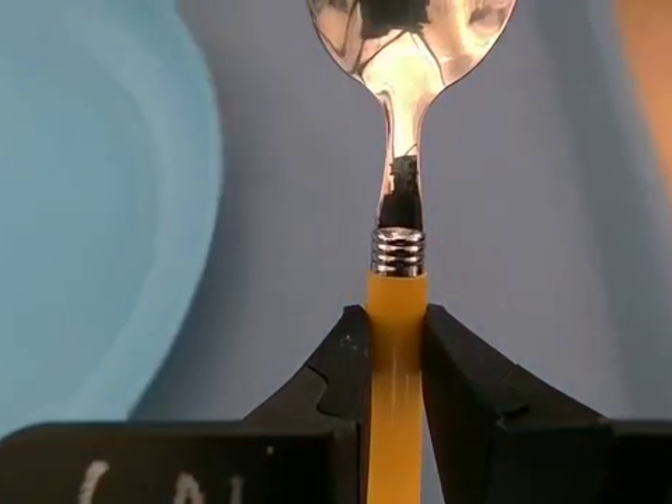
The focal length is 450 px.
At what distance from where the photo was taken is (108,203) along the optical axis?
176mm

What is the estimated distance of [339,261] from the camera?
6.74 inches

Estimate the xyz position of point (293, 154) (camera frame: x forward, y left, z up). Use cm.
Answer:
(19.1, 1.8, 4.1)

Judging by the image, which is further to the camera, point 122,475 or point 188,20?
point 188,20

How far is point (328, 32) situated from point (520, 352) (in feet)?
0.41

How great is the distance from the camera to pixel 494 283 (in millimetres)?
171

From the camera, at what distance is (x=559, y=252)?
0.18m

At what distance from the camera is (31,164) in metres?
0.18

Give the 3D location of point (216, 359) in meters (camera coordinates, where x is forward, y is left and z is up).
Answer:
(0.157, 0.041, -0.037)

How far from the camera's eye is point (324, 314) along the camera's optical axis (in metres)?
0.16

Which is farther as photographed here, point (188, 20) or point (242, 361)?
point (188, 20)

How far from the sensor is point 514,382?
0.07 metres

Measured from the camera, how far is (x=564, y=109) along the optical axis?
205mm

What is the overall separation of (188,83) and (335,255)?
0.09m

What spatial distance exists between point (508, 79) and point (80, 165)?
19.0 cm

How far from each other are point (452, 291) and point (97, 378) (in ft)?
0.42

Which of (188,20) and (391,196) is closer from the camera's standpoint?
(391,196)
